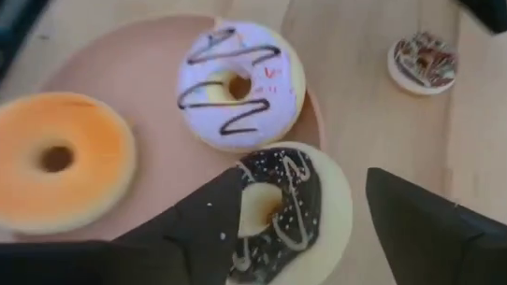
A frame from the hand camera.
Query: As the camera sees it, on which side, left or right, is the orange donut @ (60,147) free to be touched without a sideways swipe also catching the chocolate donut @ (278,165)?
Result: left
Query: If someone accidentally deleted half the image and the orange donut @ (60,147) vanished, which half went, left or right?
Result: left
